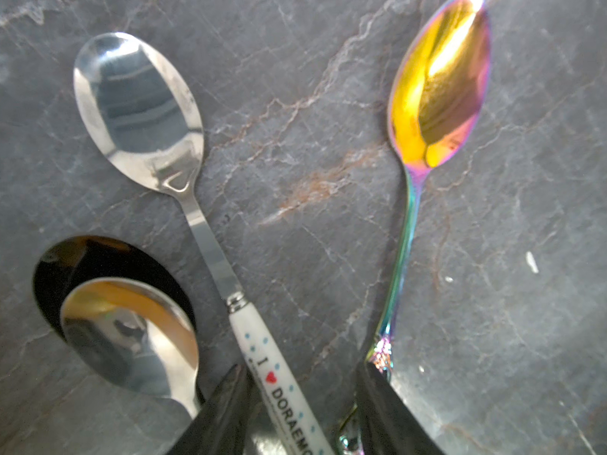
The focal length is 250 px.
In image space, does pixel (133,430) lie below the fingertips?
yes

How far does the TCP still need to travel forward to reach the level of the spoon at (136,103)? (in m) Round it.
0.04 m

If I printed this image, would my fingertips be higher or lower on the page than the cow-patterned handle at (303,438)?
higher

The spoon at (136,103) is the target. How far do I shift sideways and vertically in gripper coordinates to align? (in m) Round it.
0.06 m to the left, then 0.08 m up

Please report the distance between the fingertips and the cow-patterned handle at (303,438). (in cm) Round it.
2 cm

